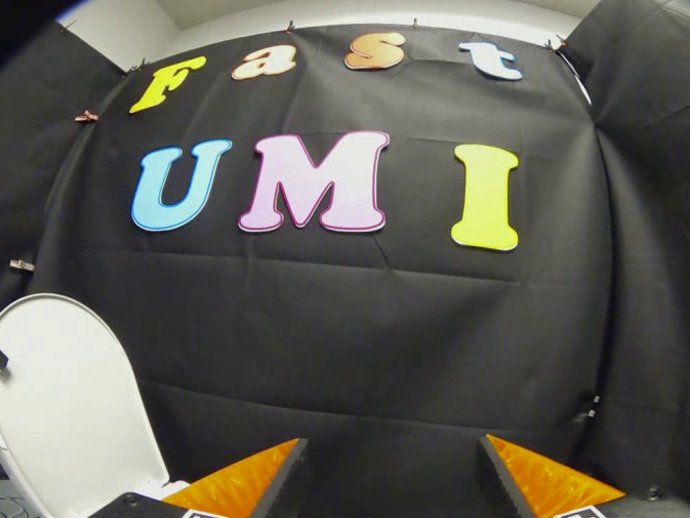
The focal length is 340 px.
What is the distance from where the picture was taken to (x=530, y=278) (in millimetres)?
767

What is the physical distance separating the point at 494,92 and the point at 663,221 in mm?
755

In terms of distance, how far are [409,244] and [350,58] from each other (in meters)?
0.939

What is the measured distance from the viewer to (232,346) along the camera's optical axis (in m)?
0.799

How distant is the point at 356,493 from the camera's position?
661 millimetres

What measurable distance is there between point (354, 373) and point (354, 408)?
0.098m

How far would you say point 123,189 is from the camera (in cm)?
102.3

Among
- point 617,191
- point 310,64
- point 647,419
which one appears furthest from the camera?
point 310,64

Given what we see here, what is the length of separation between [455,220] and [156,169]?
3.309 feet

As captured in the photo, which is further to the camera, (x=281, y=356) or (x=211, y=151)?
(x=211, y=151)

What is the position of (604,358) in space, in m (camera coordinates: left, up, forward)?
(-0.723, -0.298, 0.698)

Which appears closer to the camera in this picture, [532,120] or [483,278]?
[483,278]

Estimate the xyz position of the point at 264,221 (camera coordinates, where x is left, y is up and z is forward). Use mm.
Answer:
(220, 121, 893)

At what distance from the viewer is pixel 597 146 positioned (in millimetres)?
871

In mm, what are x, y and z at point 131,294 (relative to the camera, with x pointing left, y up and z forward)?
(662, -94, 882)

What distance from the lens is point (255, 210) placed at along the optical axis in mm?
908

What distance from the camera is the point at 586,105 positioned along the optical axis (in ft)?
3.101

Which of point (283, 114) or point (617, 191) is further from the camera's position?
point (283, 114)

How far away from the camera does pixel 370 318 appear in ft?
2.561

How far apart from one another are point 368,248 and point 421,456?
0.612 meters

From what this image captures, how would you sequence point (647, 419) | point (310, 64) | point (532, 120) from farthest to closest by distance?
point (310, 64)
point (532, 120)
point (647, 419)

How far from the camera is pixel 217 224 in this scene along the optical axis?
90.9cm

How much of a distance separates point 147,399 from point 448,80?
1.532 meters
